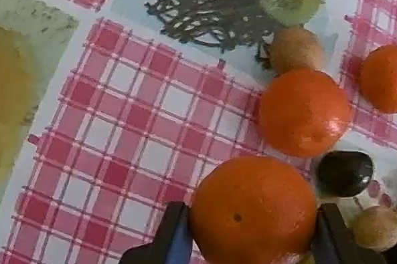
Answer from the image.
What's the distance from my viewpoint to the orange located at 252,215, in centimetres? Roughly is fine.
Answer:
10 cm
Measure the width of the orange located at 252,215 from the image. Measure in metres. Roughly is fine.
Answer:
0.04 m
